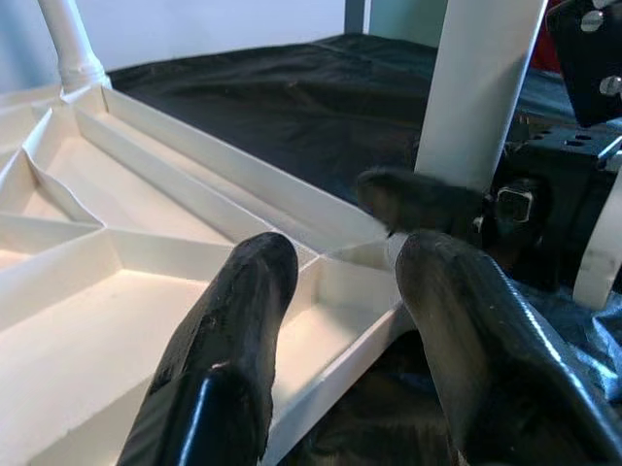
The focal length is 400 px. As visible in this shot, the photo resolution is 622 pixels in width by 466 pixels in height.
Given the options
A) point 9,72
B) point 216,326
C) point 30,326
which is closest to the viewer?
point 216,326

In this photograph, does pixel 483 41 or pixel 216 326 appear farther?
pixel 483 41

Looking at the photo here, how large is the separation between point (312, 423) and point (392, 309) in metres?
0.06

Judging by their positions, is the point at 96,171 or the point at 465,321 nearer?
the point at 465,321

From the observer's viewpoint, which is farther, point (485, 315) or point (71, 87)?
point (71, 87)

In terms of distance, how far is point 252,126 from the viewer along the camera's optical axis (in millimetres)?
415

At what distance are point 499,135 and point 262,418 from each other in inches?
5.99

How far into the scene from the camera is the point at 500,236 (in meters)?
0.16

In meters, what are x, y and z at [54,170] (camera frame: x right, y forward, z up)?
(-0.219, 0.329, 0.050)

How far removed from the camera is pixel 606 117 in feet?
0.45

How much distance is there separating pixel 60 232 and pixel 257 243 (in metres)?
0.19

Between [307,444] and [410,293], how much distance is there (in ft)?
0.29

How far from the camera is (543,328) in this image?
63 millimetres

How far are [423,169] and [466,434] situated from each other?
0.464 feet

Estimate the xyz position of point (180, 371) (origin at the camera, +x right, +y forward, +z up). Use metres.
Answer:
(-0.020, 0.059, -0.021)

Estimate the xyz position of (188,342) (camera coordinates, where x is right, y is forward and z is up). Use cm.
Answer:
(-2.0, 6.2, -1.8)

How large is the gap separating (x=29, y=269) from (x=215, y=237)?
0.10m

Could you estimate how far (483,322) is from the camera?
0.206ft

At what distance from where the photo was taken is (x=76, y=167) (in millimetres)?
335

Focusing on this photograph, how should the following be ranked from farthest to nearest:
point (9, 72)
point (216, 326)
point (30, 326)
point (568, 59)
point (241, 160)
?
point (9, 72) > point (241, 160) > point (30, 326) > point (568, 59) > point (216, 326)

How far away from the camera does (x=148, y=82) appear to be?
0.51m

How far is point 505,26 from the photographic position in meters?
0.15

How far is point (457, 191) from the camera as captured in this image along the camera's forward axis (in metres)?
0.17
